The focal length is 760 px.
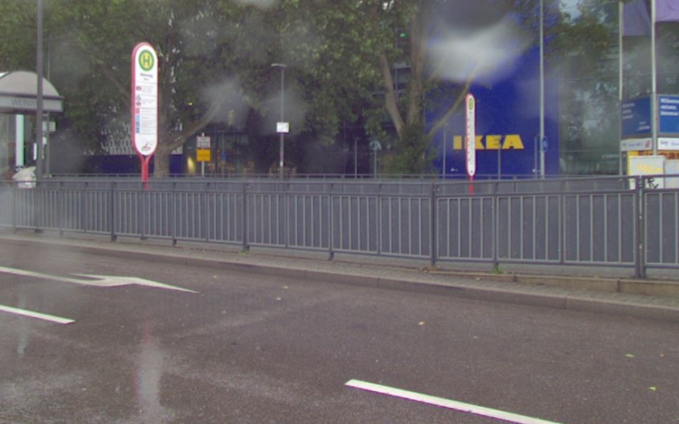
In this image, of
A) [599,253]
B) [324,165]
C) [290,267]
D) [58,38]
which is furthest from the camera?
[324,165]

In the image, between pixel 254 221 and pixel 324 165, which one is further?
pixel 324 165

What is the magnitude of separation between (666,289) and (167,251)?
21.4 feet

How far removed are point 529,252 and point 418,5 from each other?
1110 inches

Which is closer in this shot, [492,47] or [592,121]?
[492,47]

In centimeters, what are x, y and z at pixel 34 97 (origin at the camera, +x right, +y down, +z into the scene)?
(-626, -225, 1493)

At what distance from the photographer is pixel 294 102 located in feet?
150

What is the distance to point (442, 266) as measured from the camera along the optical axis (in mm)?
8757

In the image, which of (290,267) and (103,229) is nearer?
(290,267)

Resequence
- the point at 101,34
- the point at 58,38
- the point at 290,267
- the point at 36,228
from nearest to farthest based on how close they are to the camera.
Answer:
1. the point at 290,267
2. the point at 36,228
3. the point at 101,34
4. the point at 58,38

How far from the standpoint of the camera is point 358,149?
2661 inches

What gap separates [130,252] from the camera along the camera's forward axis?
1097 centimetres

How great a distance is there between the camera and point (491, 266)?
340 inches

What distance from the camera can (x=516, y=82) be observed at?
195 ft

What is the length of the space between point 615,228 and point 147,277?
6.77 meters

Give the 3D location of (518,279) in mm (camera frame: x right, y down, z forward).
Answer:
(1794, 651, 8096)

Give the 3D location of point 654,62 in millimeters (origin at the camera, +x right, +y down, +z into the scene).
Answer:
(14062, -6631, 35667)

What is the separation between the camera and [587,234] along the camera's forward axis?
7.87 metres

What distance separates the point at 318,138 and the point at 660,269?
138 ft

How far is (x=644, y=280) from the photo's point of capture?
7.62 metres

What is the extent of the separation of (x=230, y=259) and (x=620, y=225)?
472cm

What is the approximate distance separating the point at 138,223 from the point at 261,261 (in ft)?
9.30

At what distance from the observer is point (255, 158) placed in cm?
5971
